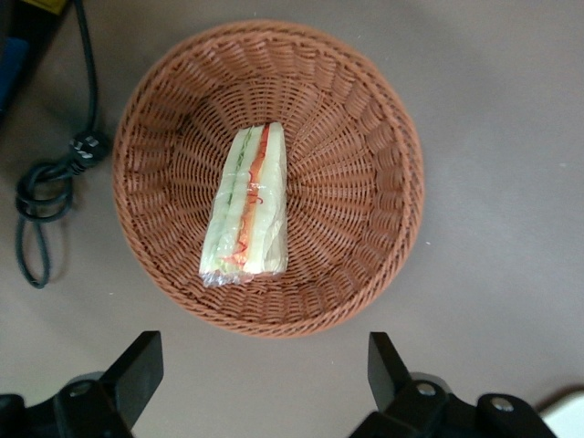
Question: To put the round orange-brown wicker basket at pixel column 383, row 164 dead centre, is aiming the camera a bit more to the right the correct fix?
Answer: yes

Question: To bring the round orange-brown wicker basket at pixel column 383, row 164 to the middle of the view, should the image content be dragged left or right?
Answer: left

